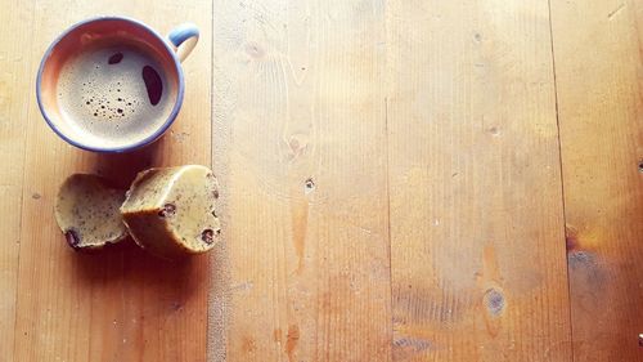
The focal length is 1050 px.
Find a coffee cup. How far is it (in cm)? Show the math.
Position in the image: (113, 83)
Endpoints: (40, 110), (197, 40)
Apparent size = √((197 - 40)² + (110 - 40)²) = 172 px
Actual size ≈ 10.7 cm
Depth = focal length × actual size / apparent size = 1050 × 10.7 / 172 = 65.3 cm
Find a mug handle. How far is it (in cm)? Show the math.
Position in the image: (184, 39)
Endpoints: (179, 59), (188, 23)
Apparent size = √((188 - 179)² + (59 - 23)²) = 37 px
Actual size ≈ 2.3 cm
Depth = focal length × actual size / apparent size = 1050 × 2.3 / 37 = 65.3 cm
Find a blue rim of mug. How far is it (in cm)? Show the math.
Position in the image: (127, 146)
Endpoints: (36, 79), (181, 95)
Apparent size = √((181 - 36)² + (95 - 79)²) = 146 px
Actual size ≈ 8.9 cm
Depth = focal length × actual size / apparent size = 1050 × 8.9 / 146 = 64.0 cm
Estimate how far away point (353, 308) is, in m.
0.670
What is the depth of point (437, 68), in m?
0.690
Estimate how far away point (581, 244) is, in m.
0.679
